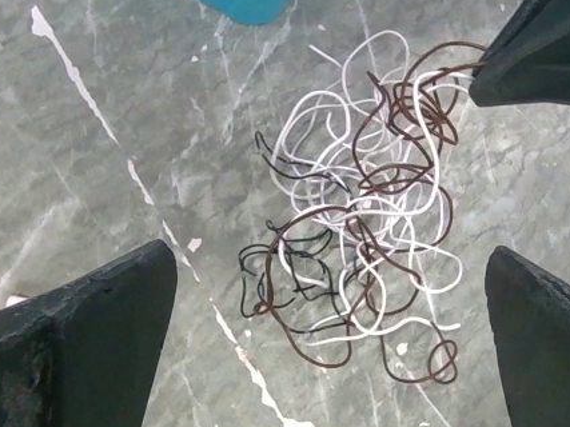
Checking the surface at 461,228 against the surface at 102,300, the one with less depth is the surface at 102,300.
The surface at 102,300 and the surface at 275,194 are 0.26 metres apart.
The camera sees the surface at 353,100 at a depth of 0.39 metres.
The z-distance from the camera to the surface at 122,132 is 0.36 metres.
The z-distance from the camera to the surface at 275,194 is 0.37 metres.
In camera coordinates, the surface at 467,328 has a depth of 0.37 metres.
